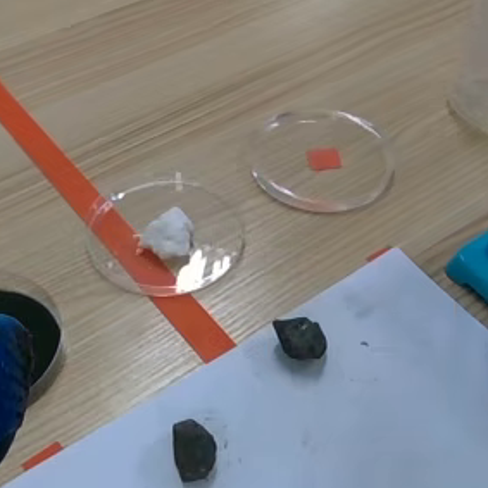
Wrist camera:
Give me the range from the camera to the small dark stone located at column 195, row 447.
29.9 cm
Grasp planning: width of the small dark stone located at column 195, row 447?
1.8 cm
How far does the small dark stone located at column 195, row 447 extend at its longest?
2.7 cm
